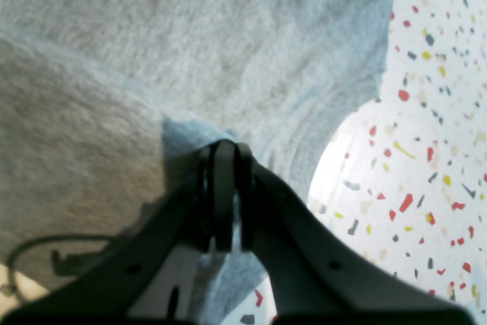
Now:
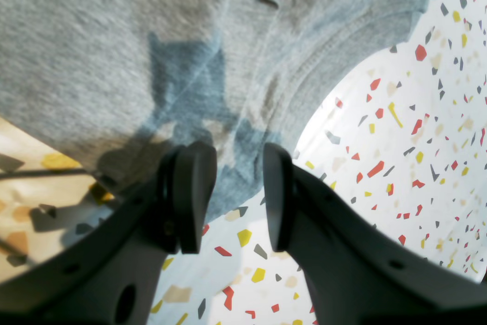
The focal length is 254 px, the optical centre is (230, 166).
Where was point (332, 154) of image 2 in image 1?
[357, 200]
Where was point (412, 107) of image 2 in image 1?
[417, 139]
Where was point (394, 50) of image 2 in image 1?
[379, 100]
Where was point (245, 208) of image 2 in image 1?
hidden
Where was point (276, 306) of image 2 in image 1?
out of view
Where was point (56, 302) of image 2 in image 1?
on the gripper
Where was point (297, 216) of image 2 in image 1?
on the gripper
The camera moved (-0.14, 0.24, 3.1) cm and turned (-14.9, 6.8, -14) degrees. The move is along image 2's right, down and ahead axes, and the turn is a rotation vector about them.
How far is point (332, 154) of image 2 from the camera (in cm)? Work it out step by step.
Same point in image 1: (357, 200)
Lens distortion: small
With the camera's turn undone = (357, 200) rotated by (14.9, -6.8, 14) degrees = (317, 159)
Disparity in x = 317 - 332 = -15 px
Pixels from centre = 317 - 230 = 87 px
Depth = (focal length * move right - pixels from centre * move ahead) / disparity = (254 * (-0.14) - 87 * 3.1) / (-15) = (-35.56 - 269.7) / (-15) = -305.26 / (-15) = 20.4 cm
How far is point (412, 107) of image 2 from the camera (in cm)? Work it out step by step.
Same point in image 1: (417, 139)
Lens distortion: small
With the camera's turn undone = (417, 139) rotated by (14.9, -6.8, 14) degrees = (389, 116)
Disparity in x = 389 - 412 = -23 px
Pixels from centre = 389 - 230 = 159 px
Depth = (focal length * move right - pixels from centre * move ahead) / disparity = (254 * (-0.14) - 159 * 3.1) / (-23) = (-35.56 - 492.9) / (-23) = -528.46 / (-23) = 23.0 cm
